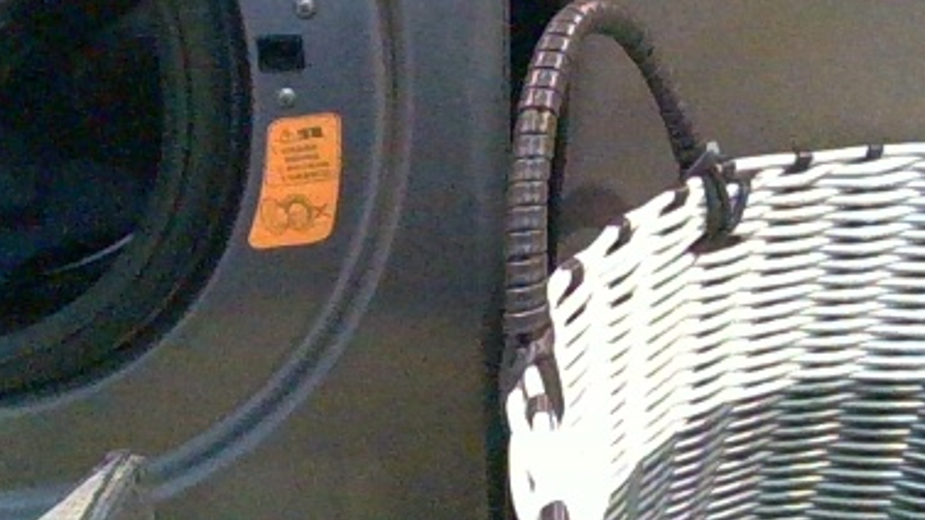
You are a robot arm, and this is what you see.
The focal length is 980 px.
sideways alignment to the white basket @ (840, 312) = right: 16.8cm
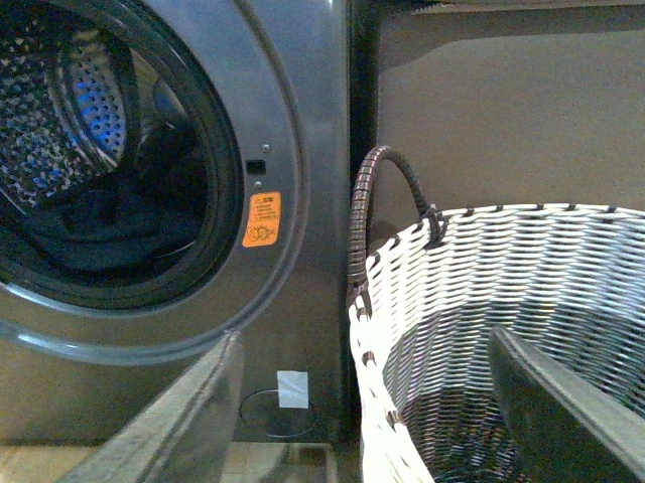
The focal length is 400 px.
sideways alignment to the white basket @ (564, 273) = right: 26.1cm
